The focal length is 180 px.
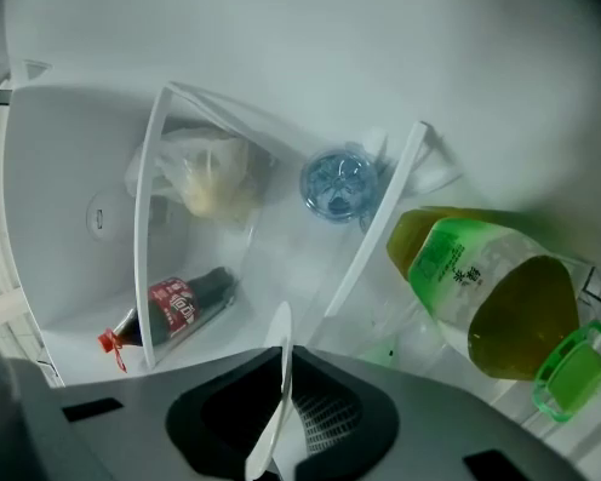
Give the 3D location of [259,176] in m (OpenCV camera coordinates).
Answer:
(-0.078, -0.126, 0.347)

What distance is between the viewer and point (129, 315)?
0.668 feet

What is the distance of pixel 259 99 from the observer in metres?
0.133

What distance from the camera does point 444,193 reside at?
0.163 metres

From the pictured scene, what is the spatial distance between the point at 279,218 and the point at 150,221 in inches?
11.49

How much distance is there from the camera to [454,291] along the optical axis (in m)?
0.095

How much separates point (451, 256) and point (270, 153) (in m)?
0.322

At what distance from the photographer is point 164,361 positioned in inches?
9.30

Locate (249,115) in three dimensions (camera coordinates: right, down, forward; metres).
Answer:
(-0.053, -0.136, 0.176)

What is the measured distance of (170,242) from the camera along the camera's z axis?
1.355 ft

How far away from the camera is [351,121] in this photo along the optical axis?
12.2 cm

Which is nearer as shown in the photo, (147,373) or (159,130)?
(159,130)

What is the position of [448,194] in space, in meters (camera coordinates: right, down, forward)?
(0.147, -0.049, 0.156)

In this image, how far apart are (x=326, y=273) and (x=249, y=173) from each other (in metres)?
0.252

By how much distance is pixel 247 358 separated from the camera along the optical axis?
0.081 m

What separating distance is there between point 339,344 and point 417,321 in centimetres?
19.1

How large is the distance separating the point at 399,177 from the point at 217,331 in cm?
43.1

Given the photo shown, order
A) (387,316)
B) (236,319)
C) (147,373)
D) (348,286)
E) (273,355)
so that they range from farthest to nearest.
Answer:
1. (236,319)
2. (387,316)
3. (147,373)
4. (348,286)
5. (273,355)

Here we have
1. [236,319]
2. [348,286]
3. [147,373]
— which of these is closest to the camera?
[348,286]

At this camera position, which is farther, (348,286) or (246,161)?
(246,161)

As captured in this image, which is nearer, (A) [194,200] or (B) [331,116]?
(B) [331,116]

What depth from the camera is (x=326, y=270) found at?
0.390m

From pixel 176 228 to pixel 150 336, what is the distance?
290mm
